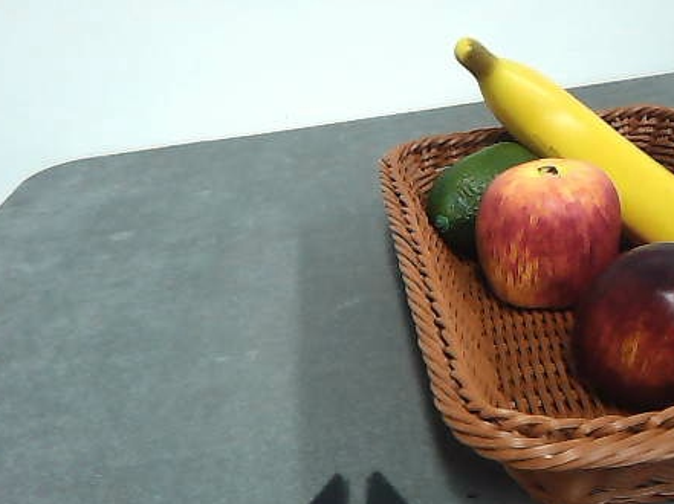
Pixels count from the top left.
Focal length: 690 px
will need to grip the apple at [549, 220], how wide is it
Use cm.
6.7 cm
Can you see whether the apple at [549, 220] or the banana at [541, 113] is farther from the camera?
The banana
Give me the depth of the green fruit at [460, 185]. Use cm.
38.4 cm
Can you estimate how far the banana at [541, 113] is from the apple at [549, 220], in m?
0.107 m
